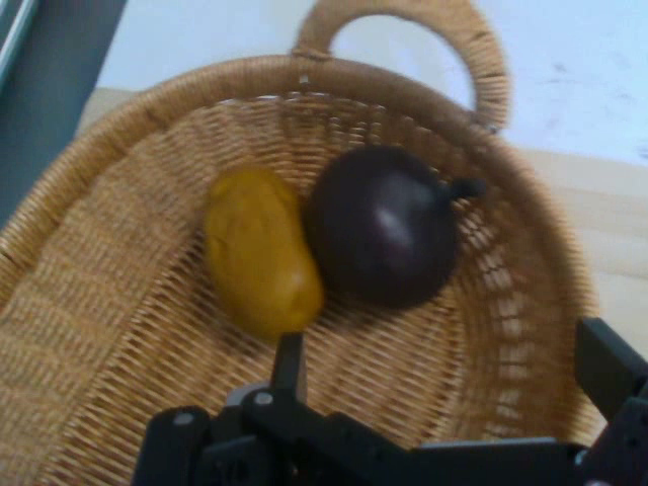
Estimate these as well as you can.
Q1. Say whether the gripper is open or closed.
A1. It is open.

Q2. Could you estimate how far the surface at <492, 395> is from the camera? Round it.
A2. About 31 centimetres

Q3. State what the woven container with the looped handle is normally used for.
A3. It is normally used for holding or carrying things such as food.

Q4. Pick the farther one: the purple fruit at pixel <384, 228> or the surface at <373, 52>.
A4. The surface at <373, 52>

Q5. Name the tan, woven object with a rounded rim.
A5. A wicker basket

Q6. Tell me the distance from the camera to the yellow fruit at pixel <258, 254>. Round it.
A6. About 28 centimetres

